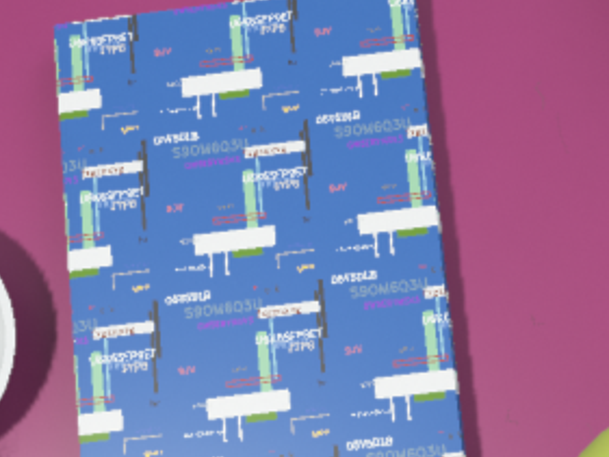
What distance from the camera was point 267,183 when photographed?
1.665 feet

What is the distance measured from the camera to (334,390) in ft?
1.60

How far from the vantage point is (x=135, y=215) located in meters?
0.51

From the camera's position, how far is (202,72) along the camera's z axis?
0.52 metres

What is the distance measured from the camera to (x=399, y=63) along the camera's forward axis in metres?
0.51

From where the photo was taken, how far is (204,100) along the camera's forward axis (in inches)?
20.37
